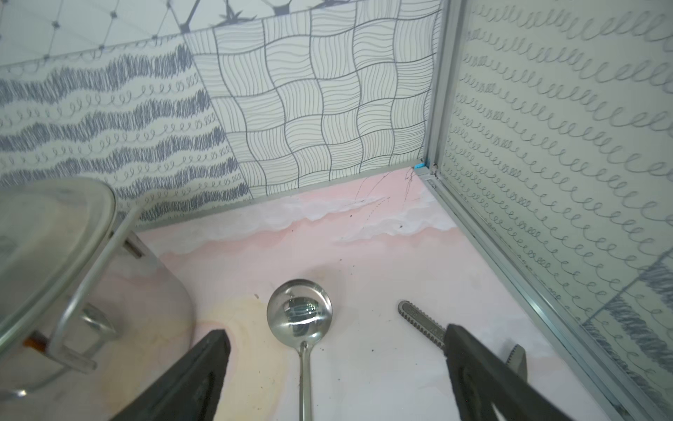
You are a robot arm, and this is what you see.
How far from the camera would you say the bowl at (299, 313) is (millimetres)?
258

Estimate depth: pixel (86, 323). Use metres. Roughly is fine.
0.17

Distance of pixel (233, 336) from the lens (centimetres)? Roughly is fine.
28

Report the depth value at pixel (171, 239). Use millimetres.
418

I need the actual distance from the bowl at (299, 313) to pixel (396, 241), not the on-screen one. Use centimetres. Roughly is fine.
18

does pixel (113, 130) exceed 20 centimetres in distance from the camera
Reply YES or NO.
YES

